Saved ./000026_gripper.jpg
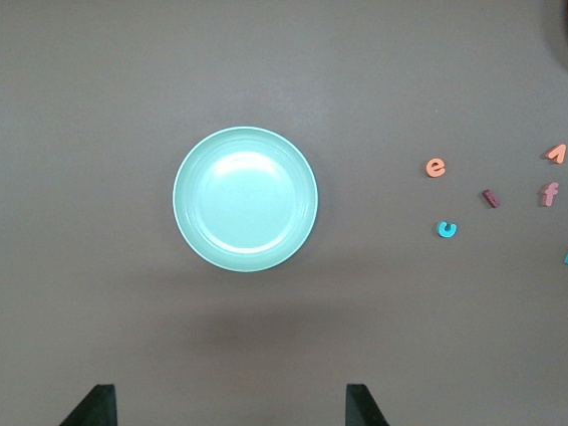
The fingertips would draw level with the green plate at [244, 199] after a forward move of 393 mm.
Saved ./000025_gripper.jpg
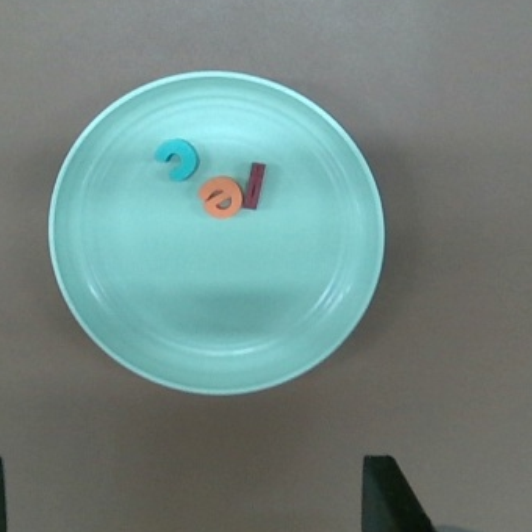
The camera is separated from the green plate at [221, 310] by 386 mm.
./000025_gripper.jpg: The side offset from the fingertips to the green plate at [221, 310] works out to 8 mm right.
